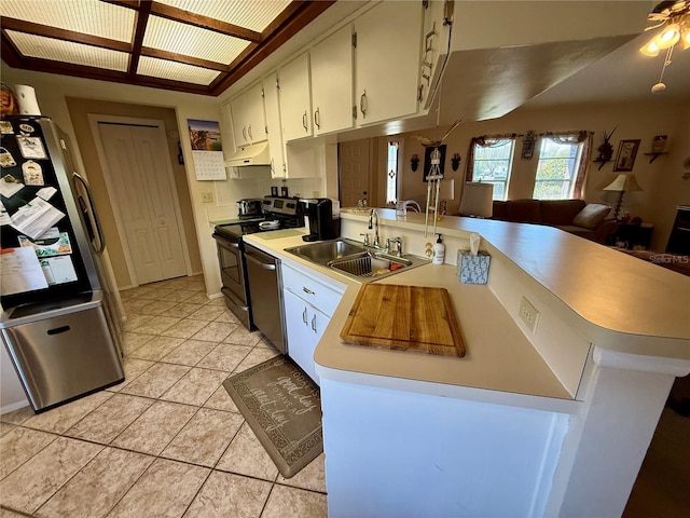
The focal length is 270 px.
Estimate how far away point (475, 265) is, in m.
1.25
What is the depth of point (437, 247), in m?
1.51
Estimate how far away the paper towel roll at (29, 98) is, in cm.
164.1
